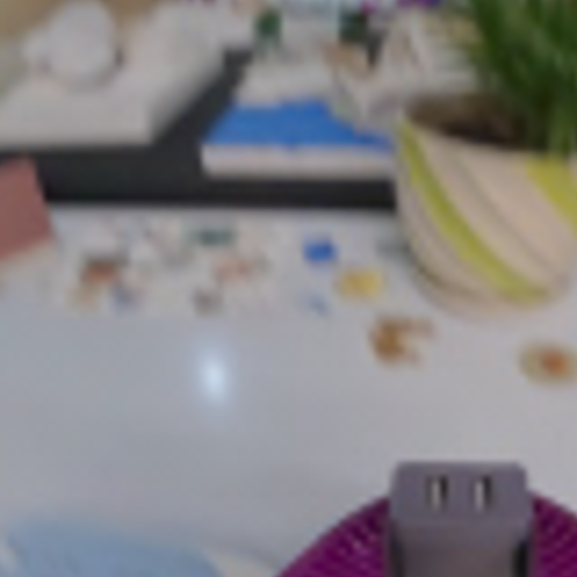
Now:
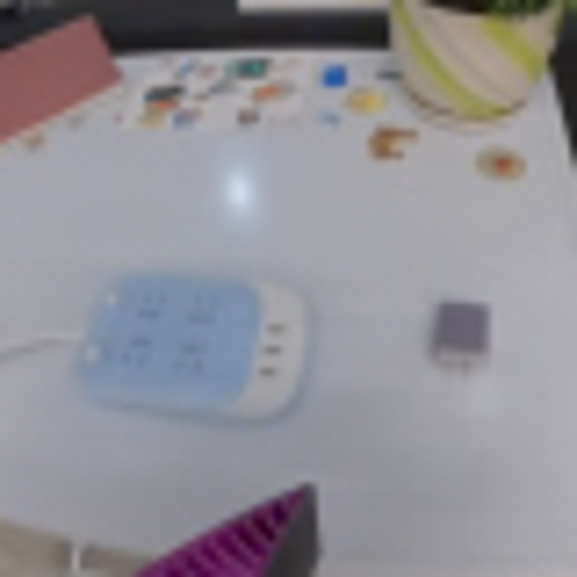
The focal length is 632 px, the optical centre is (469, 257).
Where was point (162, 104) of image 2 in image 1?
[99, 278]
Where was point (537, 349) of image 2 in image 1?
out of view
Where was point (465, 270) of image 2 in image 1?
hidden
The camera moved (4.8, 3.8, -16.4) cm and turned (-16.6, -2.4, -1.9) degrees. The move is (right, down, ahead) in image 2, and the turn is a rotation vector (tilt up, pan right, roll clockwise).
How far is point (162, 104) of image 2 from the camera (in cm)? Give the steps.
Match in image 1: (99, 278)
Lens distortion: too large to triangulate
Estimated depth ≈ 66.8 cm
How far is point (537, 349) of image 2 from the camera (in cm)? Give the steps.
Match in image 1: out of view, so can't triangulate
Estimated depth ≈ 49.2 cm
